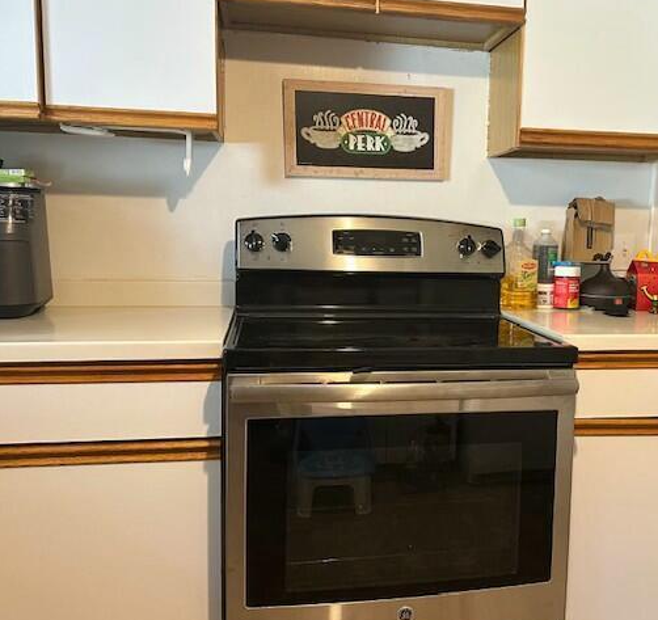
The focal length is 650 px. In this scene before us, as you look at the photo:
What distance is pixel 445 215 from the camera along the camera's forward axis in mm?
1971

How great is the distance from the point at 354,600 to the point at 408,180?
3.87 ft

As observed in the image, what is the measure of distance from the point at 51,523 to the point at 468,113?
156 centimetres

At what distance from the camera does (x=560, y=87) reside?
170 centimetres

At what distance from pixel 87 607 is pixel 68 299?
0.85m

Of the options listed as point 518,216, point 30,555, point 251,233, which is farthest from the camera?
point 518,216

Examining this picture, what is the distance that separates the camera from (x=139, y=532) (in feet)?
4.33

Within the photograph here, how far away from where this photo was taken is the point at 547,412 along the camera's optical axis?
1331 mm

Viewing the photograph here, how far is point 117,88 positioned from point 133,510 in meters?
0.95

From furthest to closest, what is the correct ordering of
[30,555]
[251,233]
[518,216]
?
[518,216] > [251,233] > [30,555]

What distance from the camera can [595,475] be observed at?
146cm

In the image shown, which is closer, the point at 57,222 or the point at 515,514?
the point at 515,514

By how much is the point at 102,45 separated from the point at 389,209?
88 cm

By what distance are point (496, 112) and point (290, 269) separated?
0.78 meters

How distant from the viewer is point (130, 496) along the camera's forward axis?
4.30 ft

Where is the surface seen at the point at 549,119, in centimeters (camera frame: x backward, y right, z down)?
(-171, 58, -50)

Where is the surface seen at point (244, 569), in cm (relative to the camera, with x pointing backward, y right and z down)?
(-127, -17, 51)

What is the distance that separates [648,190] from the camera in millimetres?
2058

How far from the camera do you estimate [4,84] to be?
4.83 feet

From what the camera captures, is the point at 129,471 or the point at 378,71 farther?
the point at 378,71

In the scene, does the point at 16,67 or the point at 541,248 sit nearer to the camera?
the point at 16,67

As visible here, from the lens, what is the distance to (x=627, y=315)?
1.75 metres

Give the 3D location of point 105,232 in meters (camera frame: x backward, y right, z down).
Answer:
(-1.84, -0.63, -0.22)
